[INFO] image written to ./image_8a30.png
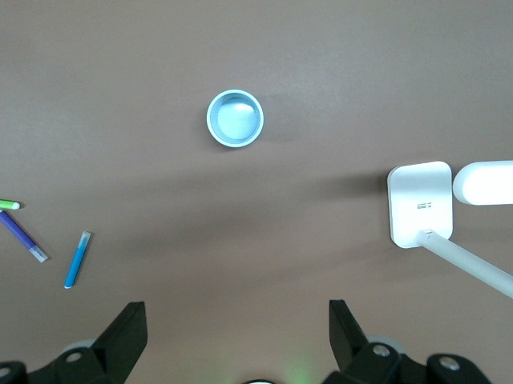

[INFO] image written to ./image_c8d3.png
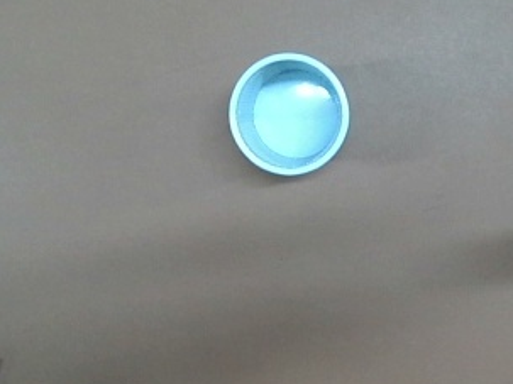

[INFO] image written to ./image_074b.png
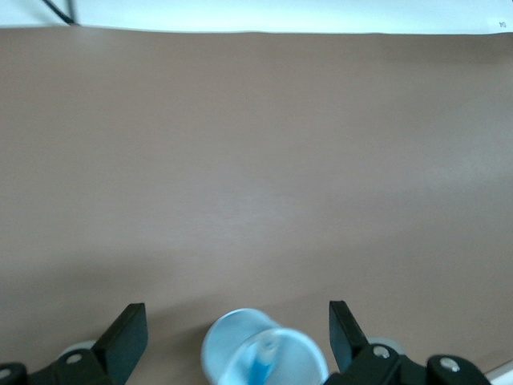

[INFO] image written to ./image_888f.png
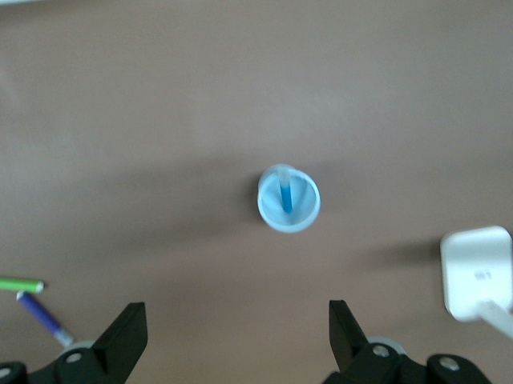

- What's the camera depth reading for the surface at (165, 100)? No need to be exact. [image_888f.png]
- 52 centimeters
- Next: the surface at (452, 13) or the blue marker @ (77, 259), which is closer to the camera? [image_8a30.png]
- the surface at (452, 13)
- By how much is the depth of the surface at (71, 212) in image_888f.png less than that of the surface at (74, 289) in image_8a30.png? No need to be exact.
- 11 centimeters
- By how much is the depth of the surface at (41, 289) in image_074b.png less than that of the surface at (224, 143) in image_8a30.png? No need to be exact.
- 22 centimeters
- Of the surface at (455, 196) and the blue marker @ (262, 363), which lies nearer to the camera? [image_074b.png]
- the blue marker @ (262, 363)
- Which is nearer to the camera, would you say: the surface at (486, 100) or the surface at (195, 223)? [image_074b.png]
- the surface at (195, 223)
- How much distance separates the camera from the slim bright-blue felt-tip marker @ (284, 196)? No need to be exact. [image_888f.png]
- 48 centimeters
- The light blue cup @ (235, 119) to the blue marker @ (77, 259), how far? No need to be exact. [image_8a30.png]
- 43 centimeters
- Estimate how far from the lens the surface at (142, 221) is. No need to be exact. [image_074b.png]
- 32 centimeters
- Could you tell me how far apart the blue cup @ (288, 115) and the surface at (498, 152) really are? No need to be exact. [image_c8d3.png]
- 19 centimeters
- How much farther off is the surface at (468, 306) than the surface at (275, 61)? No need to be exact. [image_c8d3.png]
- 8 centimeters
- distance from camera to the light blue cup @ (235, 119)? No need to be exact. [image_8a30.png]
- 58 centimeters
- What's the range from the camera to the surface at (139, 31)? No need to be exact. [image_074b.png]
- 35 centimeters
